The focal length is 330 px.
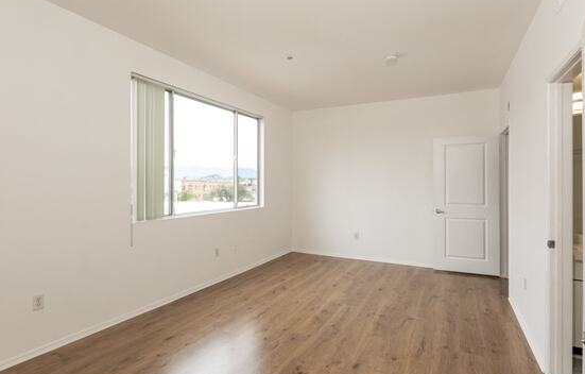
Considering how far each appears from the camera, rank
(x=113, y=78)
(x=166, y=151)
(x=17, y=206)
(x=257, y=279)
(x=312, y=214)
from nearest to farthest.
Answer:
1. (x=17, y=206)
2. (x=113, y=78)
3. (x=166, y=151)
4. (x=257, y=279)
5. (x=312, y=214)

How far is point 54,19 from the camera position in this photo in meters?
2.60

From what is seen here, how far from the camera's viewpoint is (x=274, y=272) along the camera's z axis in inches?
196

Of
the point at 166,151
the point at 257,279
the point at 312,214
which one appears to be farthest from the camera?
the point at 312,214

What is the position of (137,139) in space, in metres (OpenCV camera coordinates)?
(-1.59, -0.49, 3.37)

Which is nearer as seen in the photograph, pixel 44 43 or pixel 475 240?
pixel 44 43

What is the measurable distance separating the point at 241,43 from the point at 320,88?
1834 millimetres

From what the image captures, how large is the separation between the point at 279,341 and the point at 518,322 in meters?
2.31

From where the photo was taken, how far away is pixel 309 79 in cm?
439

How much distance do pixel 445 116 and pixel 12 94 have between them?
5.24 m

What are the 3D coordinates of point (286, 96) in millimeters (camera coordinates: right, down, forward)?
(-103, -1470, 5284)

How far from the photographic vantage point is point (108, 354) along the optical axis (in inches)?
103

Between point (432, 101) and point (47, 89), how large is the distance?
4.98 metres

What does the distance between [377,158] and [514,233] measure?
2.55 meters

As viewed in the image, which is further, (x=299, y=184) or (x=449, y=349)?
(x=299, y=184)

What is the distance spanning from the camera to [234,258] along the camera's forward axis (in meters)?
4.78

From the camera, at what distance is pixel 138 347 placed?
2.71m

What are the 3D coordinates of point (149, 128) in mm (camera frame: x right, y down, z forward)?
(-1508, -622, 3462)

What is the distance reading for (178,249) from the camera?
12.6 ft

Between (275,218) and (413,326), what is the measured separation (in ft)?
10.4

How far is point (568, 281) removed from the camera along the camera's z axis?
224cm

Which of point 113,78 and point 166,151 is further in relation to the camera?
point 166,151

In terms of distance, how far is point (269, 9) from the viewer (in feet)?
8.51
